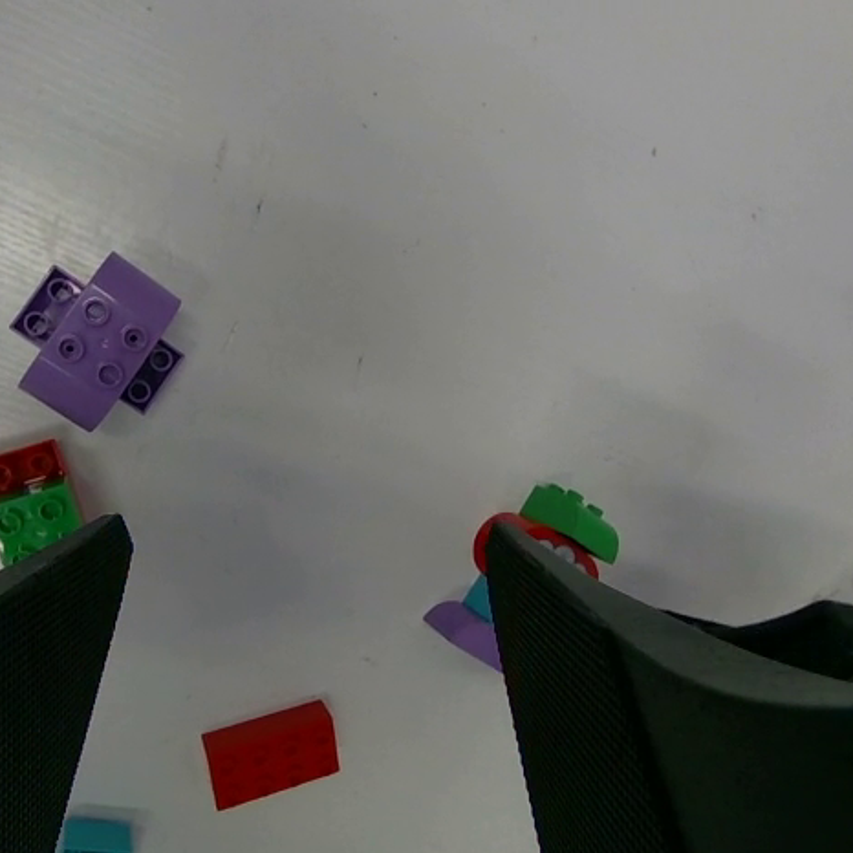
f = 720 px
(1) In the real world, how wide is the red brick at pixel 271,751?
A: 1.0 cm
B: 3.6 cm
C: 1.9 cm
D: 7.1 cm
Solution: B
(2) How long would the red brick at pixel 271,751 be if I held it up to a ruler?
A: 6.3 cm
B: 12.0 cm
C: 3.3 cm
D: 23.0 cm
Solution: A
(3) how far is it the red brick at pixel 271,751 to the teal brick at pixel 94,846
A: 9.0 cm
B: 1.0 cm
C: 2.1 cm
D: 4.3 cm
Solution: A
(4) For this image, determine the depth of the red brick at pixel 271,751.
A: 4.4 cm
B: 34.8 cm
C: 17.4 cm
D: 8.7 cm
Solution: B
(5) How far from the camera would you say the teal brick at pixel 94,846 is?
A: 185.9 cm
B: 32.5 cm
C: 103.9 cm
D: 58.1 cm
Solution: B
